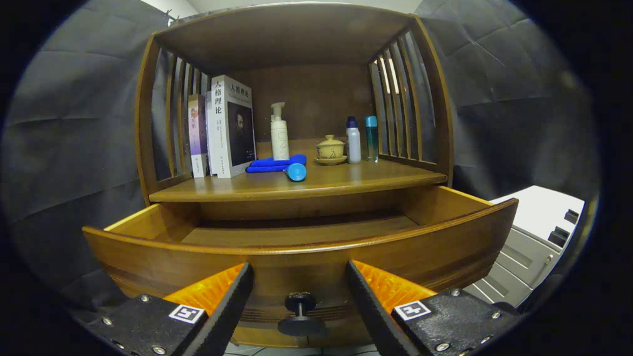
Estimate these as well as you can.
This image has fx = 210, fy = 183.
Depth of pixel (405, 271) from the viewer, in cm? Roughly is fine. 15
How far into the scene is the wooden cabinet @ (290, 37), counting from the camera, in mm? 372
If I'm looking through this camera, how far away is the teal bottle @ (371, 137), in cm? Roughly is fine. 55
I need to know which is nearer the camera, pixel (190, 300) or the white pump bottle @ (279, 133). pixel (190, 300)
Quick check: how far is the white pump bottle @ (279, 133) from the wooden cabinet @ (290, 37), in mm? 287
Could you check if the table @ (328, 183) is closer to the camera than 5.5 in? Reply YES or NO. NO
